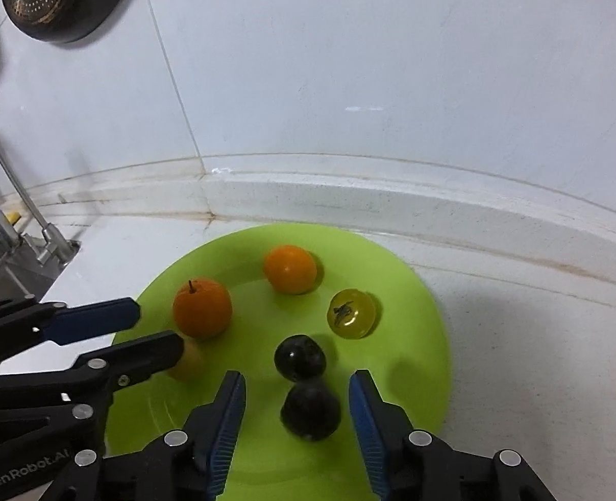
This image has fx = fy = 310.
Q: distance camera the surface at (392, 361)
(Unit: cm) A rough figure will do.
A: 16 cm.
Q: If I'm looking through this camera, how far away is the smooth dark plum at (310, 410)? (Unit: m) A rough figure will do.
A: 0.12 m.
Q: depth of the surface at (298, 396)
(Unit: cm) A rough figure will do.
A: 12 cm.
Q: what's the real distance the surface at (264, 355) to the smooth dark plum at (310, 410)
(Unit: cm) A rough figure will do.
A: 7 cm.
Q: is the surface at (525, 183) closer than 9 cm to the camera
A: Nope.
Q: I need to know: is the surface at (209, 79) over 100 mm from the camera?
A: Yep.
